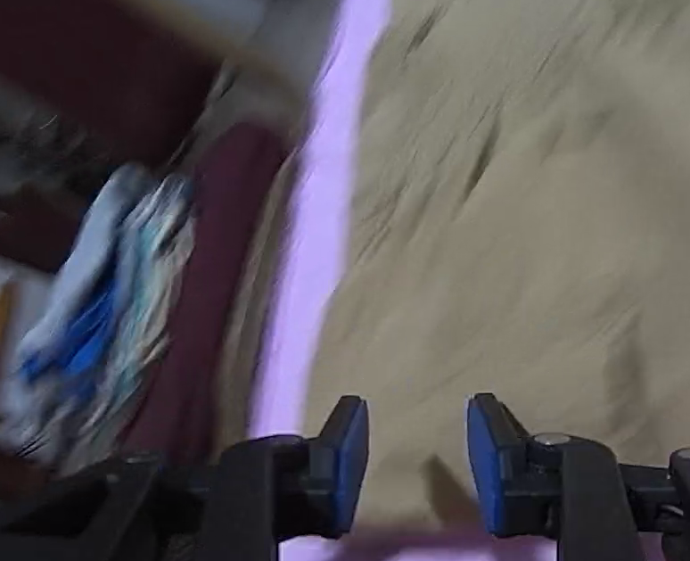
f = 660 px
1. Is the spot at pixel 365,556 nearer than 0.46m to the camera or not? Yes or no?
yes
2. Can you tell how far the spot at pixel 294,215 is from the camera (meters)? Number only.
0.500
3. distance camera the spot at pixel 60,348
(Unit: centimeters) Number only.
51.9
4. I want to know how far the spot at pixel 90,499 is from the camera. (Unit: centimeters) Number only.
8.1
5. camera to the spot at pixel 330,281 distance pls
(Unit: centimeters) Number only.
39.7
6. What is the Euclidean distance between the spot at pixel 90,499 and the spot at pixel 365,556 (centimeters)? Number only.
21.0
